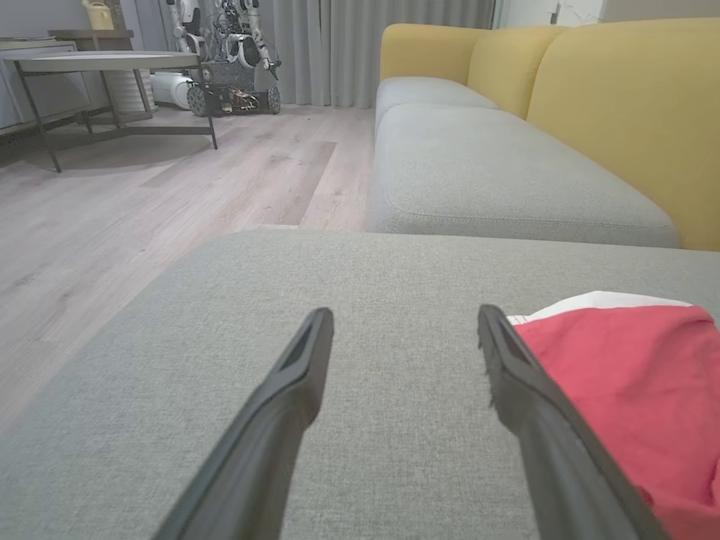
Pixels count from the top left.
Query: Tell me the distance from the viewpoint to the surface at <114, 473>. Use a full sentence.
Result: Seen from the camera, the surface at <114, 473> lies at a depth of 20.9 centimetres.
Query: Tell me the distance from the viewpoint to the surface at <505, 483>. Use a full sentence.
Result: Seen from the camera, the surface at <505, 483> lies at a depth of 18.5 centimetres.
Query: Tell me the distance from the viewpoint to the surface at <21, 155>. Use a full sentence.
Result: Seen from the camera, the surface at <21, 155> lies at a depth of 201.7 centimetres.
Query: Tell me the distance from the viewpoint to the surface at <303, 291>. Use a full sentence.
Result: Seen from the camera, the surface at <303, 291> lies at a depth of 34.5 centimetres.
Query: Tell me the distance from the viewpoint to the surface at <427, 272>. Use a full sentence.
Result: Seen from the camera, the surface at <427, 272> lies at a depth of 36.4 centimetres.
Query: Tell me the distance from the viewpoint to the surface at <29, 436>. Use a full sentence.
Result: Seen from the camera, the surface at <29, 436> lies at a depth of 24.0 centimetres.
